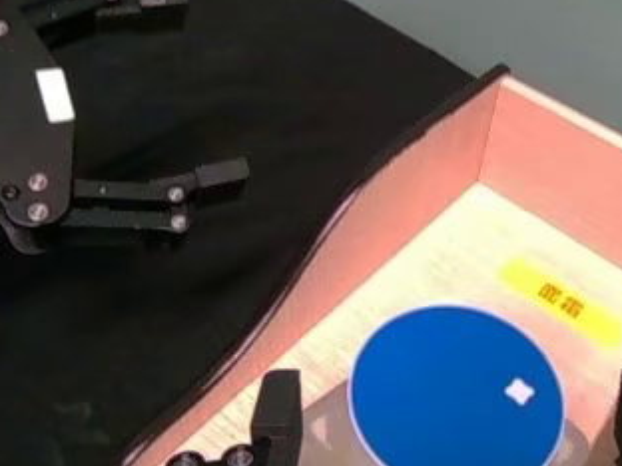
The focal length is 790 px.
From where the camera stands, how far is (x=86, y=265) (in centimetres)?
39.7

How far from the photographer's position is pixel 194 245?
40.7 centimetres

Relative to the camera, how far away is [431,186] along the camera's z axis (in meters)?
0.286

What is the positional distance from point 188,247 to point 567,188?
198 millimetres

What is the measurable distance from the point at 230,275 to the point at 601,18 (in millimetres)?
249

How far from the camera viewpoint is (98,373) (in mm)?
357

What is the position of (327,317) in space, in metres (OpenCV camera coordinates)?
(0.007, 0.029, 0.275)

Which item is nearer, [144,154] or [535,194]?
[535,194]

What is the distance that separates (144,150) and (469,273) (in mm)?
231

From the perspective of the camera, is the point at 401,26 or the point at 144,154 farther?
the point at 401,26

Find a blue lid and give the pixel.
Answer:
(453, 405)

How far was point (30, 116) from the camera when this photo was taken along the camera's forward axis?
10.40 inches

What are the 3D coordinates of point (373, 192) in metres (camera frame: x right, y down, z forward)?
(0.021, -0.013, 0.253)

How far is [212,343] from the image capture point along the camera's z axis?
369mm

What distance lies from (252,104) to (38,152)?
9.34 inches

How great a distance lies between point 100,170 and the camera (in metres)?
0.441

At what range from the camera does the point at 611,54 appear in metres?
0.429

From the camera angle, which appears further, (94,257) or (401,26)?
(401,26)
